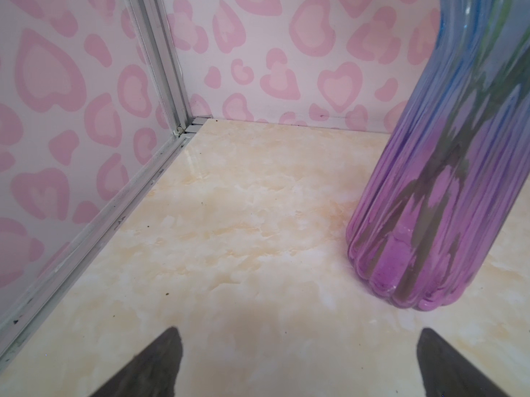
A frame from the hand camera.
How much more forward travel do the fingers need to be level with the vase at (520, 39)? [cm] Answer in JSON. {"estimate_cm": 4.5}
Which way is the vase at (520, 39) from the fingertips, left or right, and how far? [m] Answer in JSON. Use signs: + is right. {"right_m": 0.085}
